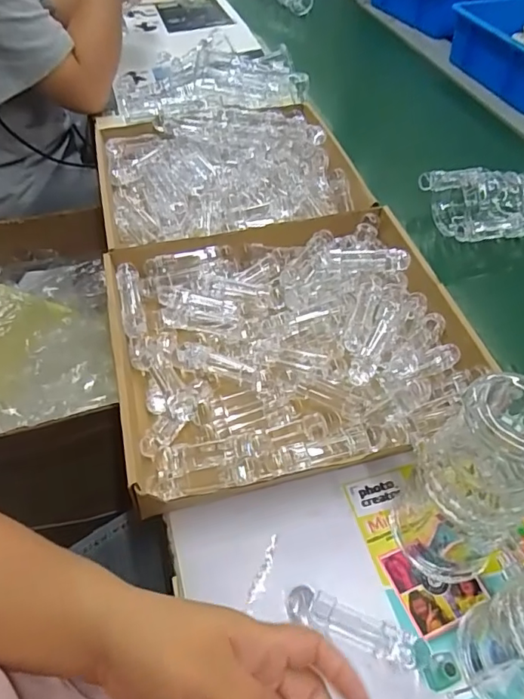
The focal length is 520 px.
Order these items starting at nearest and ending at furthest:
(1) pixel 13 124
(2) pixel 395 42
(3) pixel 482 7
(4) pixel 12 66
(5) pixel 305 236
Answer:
(5) pixel 305 236, (4) pixel 12 66, (1) pixel 13 124, (3) pixel 482 7, (2) pixel 395 42

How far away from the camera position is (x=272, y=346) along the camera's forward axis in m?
0.484

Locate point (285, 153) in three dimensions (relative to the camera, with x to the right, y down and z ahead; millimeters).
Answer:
(32, -266, 704)

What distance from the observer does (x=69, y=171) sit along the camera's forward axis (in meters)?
0.922

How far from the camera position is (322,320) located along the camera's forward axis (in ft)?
1.617

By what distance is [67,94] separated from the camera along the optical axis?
0.790 metres

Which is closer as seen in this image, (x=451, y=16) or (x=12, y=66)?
(x=12, y=66)

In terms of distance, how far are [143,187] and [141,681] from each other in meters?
0.572

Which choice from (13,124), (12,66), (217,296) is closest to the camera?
(217,296)

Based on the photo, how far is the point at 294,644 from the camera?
11.07 inches

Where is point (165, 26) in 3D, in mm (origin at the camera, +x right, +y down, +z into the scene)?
(-206, -694, 1111)

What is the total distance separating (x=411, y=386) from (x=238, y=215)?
0.282 m

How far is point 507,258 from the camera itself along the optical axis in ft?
2.177

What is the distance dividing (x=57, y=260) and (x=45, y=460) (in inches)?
15.60

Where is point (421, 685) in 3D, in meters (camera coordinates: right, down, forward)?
(0.105, 0.220, 0.340)

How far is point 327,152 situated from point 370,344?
335mm

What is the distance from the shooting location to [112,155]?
66.8 centimetres

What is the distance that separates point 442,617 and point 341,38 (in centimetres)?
126.3

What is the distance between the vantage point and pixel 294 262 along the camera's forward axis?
21.50 inches

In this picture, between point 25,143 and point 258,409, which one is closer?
point 258,409

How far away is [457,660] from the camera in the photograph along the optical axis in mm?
350

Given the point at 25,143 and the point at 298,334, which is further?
the point at 25,143

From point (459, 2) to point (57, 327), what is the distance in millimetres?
909
